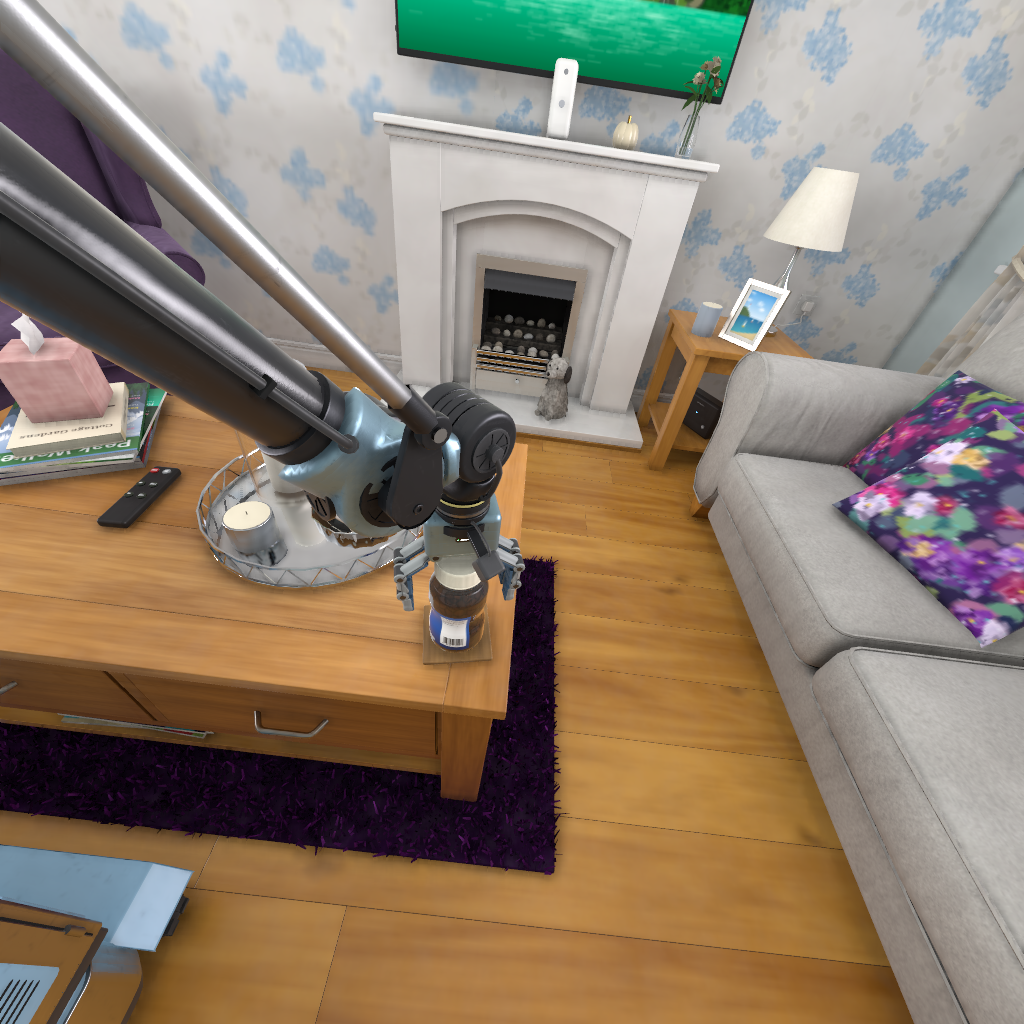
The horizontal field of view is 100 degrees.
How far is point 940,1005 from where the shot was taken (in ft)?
2.069

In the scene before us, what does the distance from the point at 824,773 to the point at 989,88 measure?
2.287 m

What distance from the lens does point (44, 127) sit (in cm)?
147.3

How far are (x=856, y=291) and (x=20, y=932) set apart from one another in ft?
9.324

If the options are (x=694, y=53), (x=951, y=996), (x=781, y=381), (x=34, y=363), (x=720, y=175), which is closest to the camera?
(x=951, y=996)

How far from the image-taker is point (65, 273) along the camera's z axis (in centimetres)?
16.6

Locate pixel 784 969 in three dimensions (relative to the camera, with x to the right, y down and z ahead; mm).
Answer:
(486, 817, 768)

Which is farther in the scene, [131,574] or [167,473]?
[167,473]

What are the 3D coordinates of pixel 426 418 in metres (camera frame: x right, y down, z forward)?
(-0.053, -0.058, 0.266)

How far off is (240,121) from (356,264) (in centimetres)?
59.2

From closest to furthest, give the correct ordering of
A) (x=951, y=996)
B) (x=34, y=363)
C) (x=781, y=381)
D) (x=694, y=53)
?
(x=951, y=996)
(x=34, y=363)
(x=781, y=381)
(x=694, y=53)

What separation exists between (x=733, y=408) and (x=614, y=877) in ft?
4.377

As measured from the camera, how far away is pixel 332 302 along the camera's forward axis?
208.0cm

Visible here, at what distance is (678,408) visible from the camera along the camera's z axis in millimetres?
1716

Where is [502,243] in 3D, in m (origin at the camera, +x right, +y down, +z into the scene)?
(-0.040, -1.128, 1.808)

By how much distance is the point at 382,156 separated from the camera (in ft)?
5.585

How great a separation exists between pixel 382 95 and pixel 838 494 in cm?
206.6

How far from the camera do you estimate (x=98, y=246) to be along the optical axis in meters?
0.171

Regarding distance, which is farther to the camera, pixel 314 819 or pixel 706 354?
pixel 706 354

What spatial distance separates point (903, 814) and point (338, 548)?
1.008 m

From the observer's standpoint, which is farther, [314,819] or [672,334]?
[672,334]

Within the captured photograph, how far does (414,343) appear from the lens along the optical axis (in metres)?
2.002

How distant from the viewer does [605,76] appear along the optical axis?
142.9 centimetres
